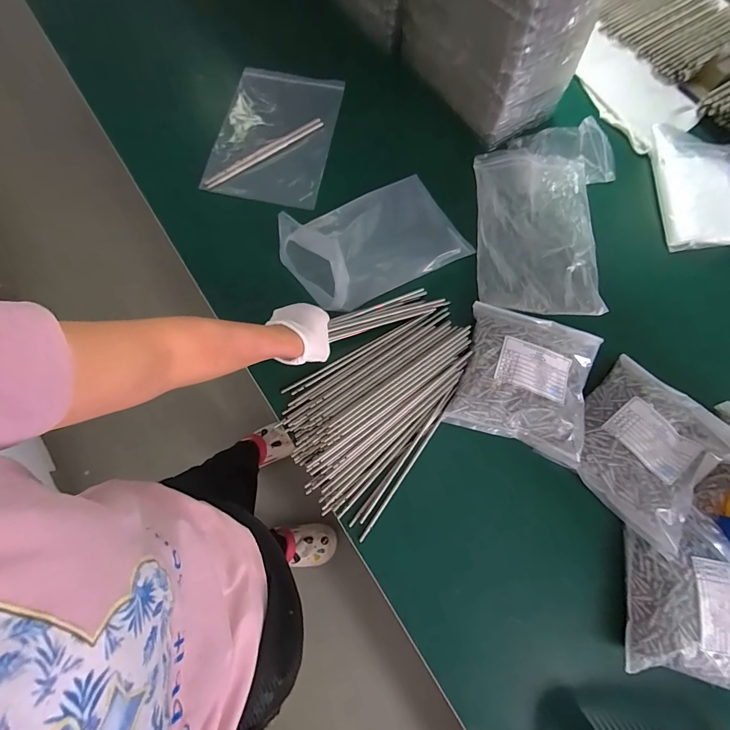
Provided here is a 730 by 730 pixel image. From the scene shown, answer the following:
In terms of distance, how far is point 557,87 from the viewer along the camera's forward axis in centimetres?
64.0

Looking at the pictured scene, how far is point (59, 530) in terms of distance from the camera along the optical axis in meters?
0.18

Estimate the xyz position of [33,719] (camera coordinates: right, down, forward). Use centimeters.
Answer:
(-13.2, 14.1, 15.4)

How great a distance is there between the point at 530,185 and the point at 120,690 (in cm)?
77.6

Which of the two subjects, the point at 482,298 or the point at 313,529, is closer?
the point at 482,298

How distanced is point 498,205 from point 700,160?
1.054 ft

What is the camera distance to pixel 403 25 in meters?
0.68

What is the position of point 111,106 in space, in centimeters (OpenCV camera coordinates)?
(-82.5, -84.2, 125.9)

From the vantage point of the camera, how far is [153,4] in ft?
3.42

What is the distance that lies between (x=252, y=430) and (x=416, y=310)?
2.406 ft

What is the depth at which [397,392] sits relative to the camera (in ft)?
1.80

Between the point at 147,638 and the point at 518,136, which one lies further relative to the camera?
the point at 518,136

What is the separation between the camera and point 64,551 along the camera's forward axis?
0.18 metres

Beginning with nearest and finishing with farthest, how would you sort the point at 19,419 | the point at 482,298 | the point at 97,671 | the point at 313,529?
1. the point at 97,671
2. the point at 19,419
3. the point at 482,298
4. the point at 313,529

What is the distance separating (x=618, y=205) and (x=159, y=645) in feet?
2.88

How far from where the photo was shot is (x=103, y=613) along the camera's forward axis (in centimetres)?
18.7

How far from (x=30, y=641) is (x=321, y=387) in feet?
1.36

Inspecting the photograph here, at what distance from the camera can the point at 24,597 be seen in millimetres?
161

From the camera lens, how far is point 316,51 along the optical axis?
2.936ft

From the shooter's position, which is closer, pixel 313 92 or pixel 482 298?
pixel 482 298

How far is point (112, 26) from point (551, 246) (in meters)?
1.35

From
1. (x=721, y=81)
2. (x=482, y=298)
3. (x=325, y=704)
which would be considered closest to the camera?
(x=482, y=298)

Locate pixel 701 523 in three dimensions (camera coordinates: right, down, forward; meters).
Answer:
(0.418, 0.197, 0.480)
